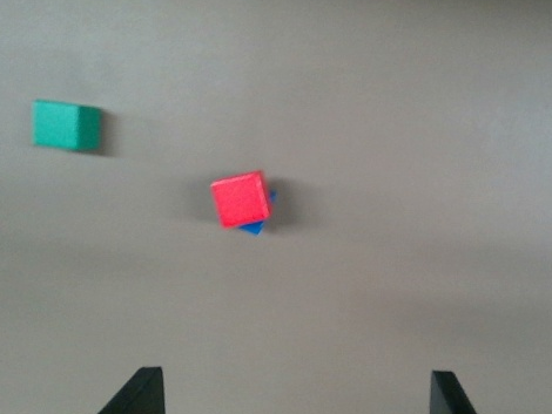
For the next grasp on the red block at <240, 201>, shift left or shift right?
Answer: Left
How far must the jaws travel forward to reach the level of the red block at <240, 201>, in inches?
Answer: ~12.7 in
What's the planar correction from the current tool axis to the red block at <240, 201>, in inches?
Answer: 3.2 in to the left, 1.5 in up
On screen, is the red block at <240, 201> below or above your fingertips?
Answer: Above
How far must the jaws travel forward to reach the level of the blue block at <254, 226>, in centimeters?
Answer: ~35.9 cm
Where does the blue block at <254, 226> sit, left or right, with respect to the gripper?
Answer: Left
